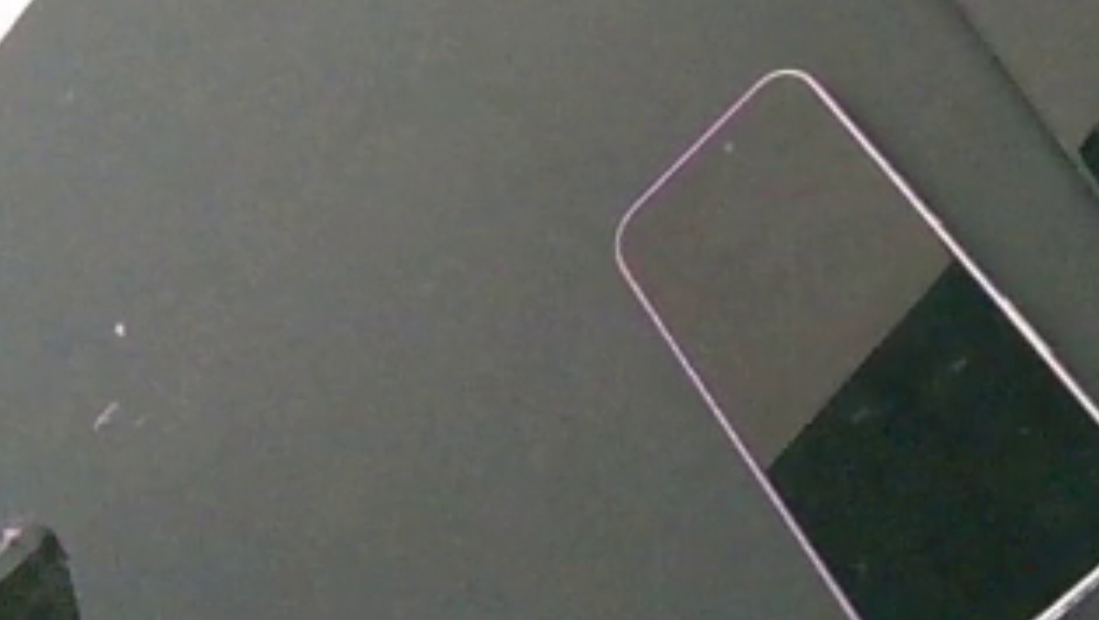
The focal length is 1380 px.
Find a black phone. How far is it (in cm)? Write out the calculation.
Location: (946, 474)
Edges: (754, 475), (990, 283)
Size in pixels = √((990 - 754)² + (475 - 283)²) = 304 px
True size ≈ 7.3 cm
Distance from the camera = focal length · true size / size in pixels = 1380 · 7.3 / 304 = 33.1 cm
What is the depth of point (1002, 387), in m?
0.305
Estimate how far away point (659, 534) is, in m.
0.342
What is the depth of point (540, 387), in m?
0.376
